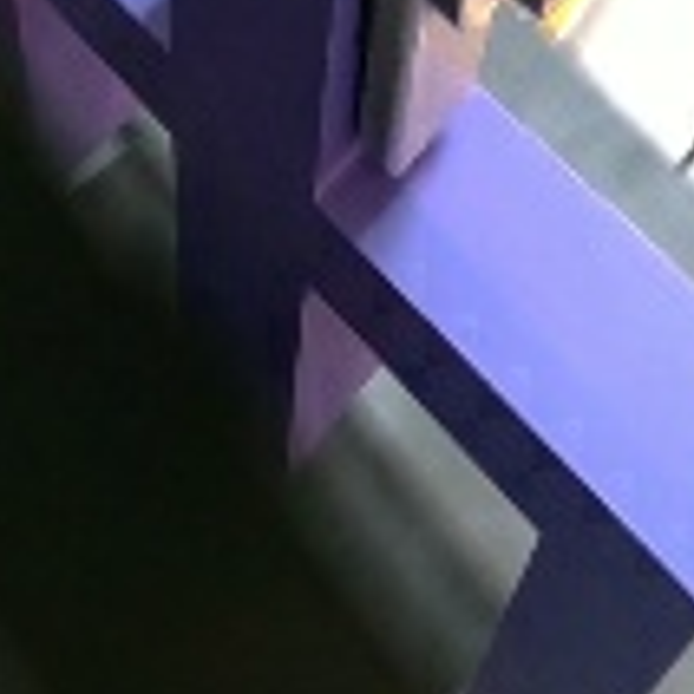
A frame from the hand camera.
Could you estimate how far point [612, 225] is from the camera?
14.6 centimetres.
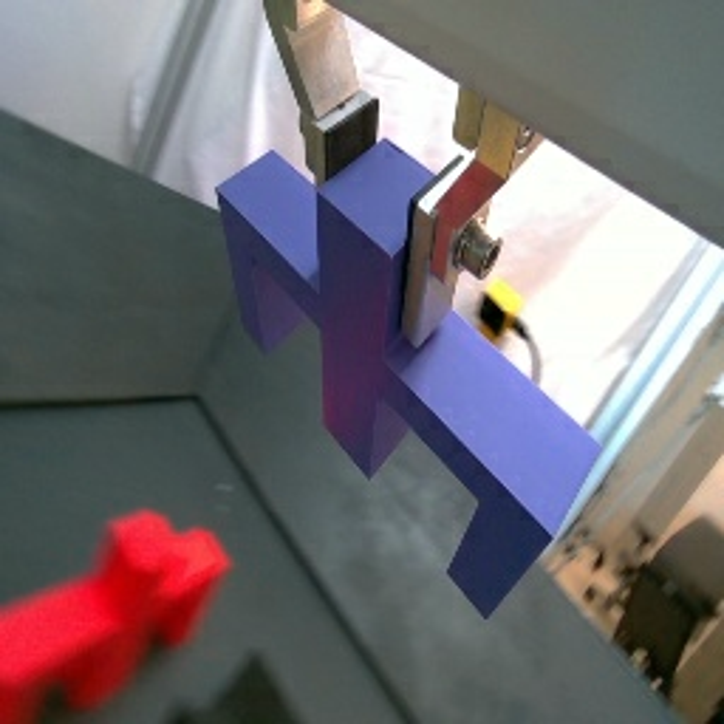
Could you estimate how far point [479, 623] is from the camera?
48.8 centimetres.
